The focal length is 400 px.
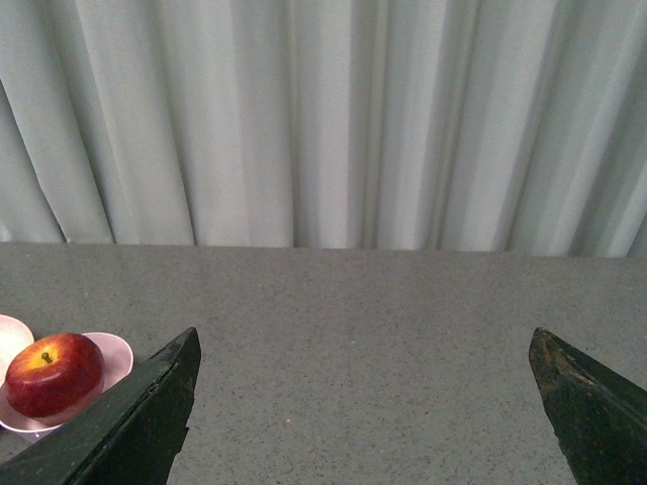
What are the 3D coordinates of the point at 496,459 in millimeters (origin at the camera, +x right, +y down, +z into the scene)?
(162, 198, 373)

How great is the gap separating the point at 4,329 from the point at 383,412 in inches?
18.83

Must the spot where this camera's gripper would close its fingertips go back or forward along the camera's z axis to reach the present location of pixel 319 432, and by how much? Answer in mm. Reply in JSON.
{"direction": "forward", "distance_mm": 296}

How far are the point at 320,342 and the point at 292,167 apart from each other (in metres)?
0.297

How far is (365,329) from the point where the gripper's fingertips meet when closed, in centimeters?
43.3

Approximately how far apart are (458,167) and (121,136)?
0.527 m

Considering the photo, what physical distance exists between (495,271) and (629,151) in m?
0.274

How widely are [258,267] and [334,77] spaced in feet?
1.009

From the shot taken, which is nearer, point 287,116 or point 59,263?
point 287,116

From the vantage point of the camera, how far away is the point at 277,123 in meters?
0.602

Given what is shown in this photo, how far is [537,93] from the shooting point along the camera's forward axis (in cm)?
57.3

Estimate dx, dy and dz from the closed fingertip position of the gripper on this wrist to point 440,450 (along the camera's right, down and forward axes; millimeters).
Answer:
(103, 171, 280)

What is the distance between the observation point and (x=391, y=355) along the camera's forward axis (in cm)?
48.4

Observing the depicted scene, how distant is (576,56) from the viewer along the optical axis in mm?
573

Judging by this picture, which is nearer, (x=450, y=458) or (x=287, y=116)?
(x=450, y=458)

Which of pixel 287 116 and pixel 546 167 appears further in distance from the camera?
pixel 546 167

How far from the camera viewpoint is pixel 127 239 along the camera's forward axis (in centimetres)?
70.6

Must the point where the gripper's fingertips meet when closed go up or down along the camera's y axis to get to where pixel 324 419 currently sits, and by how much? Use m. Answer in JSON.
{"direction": "down", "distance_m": 0.153}

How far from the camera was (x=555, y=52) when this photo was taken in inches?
22.17

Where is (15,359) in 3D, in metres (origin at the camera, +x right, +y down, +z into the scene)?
(-0.289, 0.105, 0.374)

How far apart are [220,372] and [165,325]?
4.74 inches

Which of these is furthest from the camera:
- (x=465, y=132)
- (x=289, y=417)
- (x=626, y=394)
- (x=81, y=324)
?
(x=465, y=132)

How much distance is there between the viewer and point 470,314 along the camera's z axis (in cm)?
54.8

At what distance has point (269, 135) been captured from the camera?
0.607 meters

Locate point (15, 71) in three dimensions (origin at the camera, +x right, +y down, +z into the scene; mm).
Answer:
(-417, -239, 540)

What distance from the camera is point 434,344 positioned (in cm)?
50.0

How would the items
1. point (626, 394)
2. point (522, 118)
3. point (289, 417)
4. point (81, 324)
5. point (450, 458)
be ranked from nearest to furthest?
point (626, 394) → point (450, 458) → point (289, 417) → point (81, 324) → point (522, 118)
